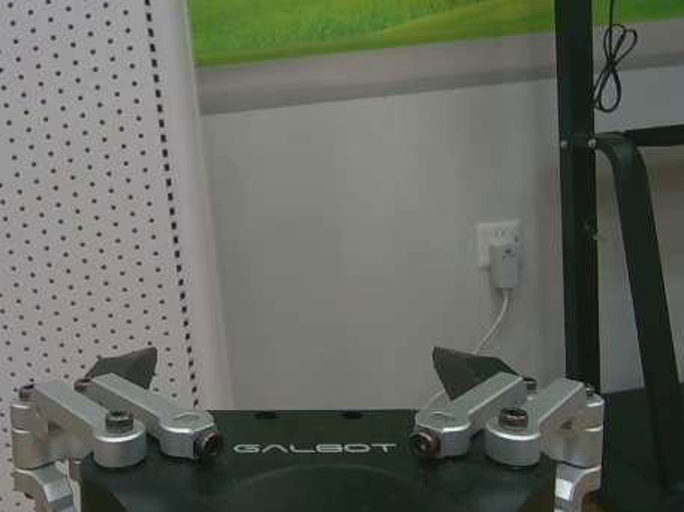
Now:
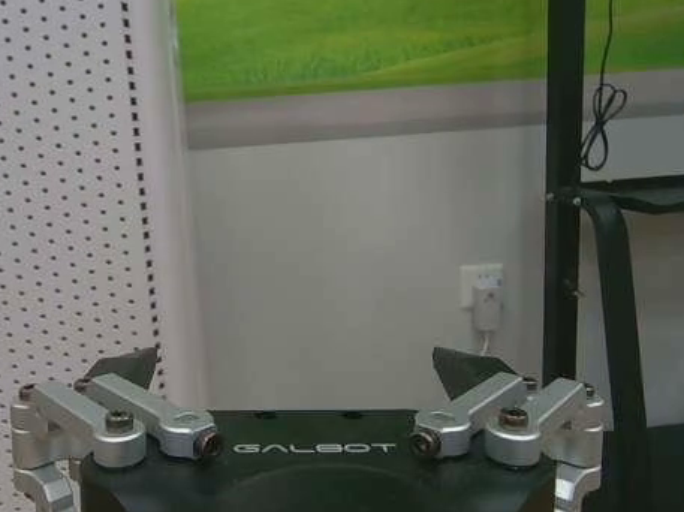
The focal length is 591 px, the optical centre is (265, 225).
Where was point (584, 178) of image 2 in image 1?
[597, 125]
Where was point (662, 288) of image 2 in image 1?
[681, 240]
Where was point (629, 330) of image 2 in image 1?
[653, 266]
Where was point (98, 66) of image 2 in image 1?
out of view
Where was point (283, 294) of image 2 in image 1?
[299, 258]
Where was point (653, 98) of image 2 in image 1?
[662, 47]
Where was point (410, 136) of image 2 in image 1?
[420, 95]
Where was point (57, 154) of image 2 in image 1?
[77, 73]
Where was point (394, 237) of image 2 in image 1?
[408, 197]
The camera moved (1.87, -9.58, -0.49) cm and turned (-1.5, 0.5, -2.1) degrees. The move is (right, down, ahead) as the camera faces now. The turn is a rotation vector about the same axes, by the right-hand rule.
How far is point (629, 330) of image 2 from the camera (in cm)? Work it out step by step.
Same point in image 1: (653, 266)
Lens distortion: small
With the camera's turn undone = (653, 266) rotated by (1.5, -0.5, 2.1) degrees = (644, 264)
Parallax in y = 264 - 330 = -66 px
Pixels from centre = 264 - 225 = 39 px
Depth = (focal length * move down - pixels from centre * move ahead) / parallax = (591 * (-9.58) - 39 * (-0.49)) / (-66) = (-5661.78 - (-19.11)) / (-66) = -5642.67 / (-66) = 85.5 cm
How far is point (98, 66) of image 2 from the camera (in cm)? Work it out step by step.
Same point in image 1: out of view, so can't triangulate
Depth by eye ≈ 52.8 cm
